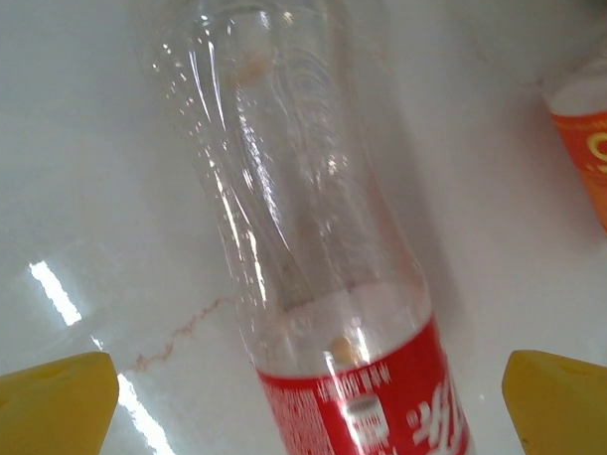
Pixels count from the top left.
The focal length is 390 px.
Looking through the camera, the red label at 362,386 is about 10.0 centimeters away.
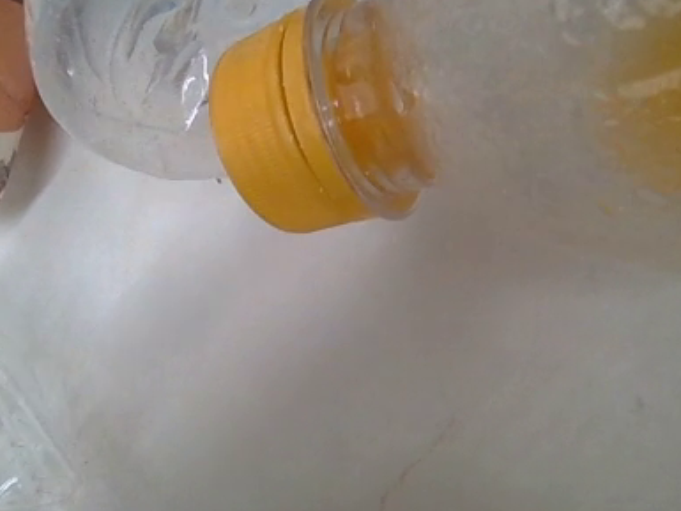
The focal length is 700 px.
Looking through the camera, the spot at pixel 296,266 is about 13.4 centimeters away.
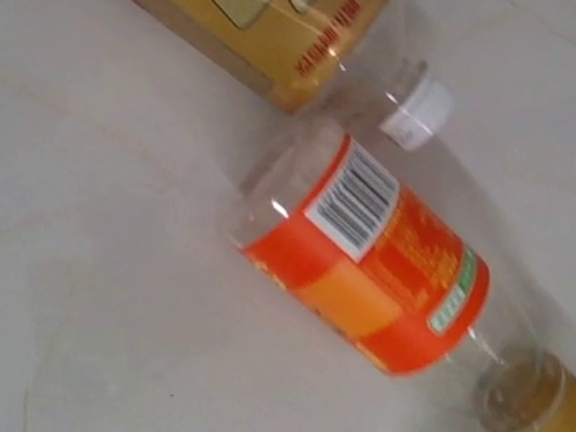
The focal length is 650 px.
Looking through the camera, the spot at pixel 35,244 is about 24.2 centimeters away.
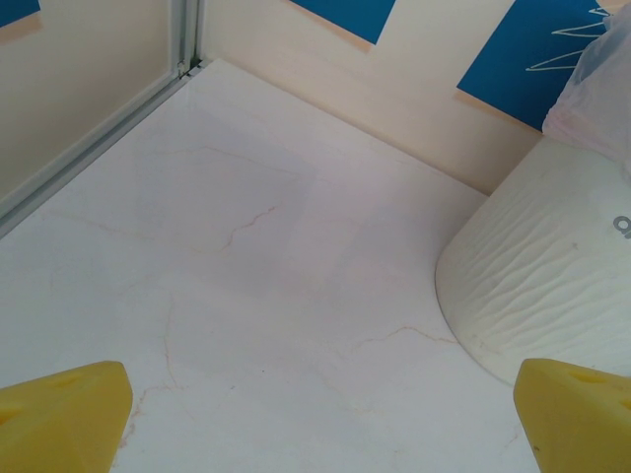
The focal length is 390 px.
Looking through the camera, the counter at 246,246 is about 43.3 centimeters away.
